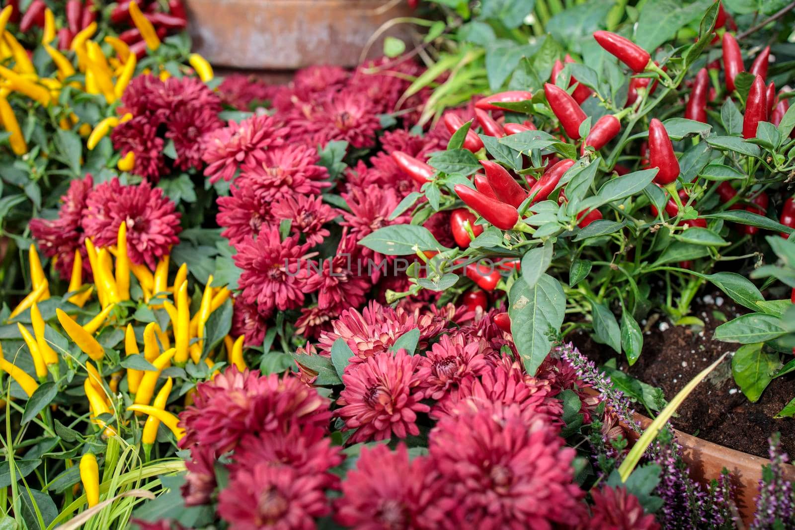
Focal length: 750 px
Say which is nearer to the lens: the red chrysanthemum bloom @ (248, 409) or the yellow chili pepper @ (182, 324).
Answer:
the red chrysanthemum bloom
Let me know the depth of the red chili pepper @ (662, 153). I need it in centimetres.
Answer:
approx. 32.3 cm
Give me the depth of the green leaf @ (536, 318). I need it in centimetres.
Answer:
approx. 30.8 cm
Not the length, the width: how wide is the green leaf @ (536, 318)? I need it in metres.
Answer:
approx. 0.022 m
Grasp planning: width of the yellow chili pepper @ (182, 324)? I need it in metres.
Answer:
approx. 0.008 m
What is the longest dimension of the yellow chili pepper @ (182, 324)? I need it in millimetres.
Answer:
approx. 43 mm
